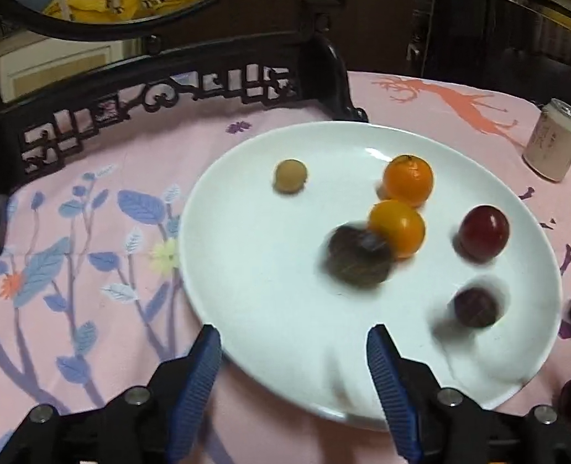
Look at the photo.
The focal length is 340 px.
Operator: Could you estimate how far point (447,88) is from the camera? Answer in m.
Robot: 0.475 m
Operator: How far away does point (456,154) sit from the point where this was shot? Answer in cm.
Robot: 27.1 cm
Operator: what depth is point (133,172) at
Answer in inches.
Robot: 10.9 in
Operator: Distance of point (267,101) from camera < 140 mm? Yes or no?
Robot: no
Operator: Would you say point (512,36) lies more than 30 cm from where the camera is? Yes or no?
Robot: yes
